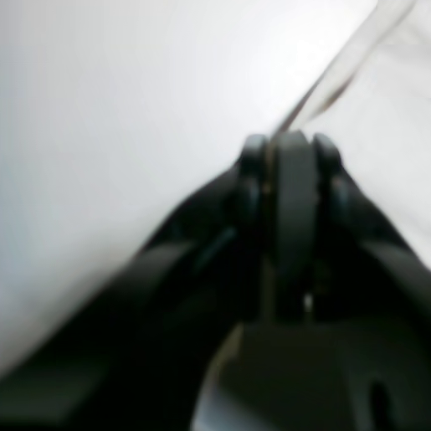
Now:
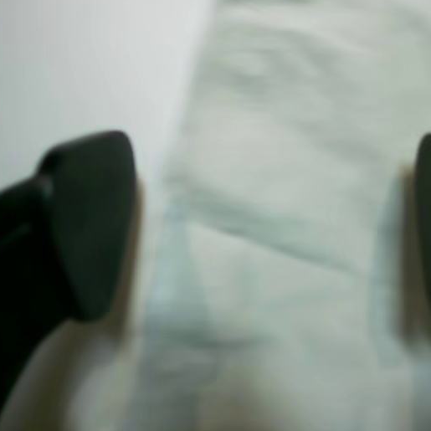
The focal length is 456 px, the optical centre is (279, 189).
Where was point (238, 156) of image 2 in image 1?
[409, 36]
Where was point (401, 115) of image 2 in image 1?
out of view
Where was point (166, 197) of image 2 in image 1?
[368, 40]
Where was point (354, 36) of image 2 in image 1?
out of view
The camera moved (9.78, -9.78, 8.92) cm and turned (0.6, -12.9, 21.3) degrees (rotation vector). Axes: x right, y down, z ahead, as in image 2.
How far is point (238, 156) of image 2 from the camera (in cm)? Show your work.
Same point in image 1: (409, 36)
Lens distortion: small
Corrected for the turn = (409, 36) rotated by (-0.6, 12.9, -21.3) degrees = (455, -30)
Disparity in x = 455 - 238 = 217 px
Pixels from centre = 455 - 279 = 176 px
Depth = (focal length * move right - pixels from centre * move ahead) / disparity = (456 * 9.78 - 176 * 8.92) / 217 = (4459.68 - 1569.92) / 217 = 2889.76 / 217 = 13.3 cm
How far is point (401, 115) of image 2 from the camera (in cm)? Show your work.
Same point in image 1: out of view, so can't triangulate
Estimated depth ~ 13.4 cm
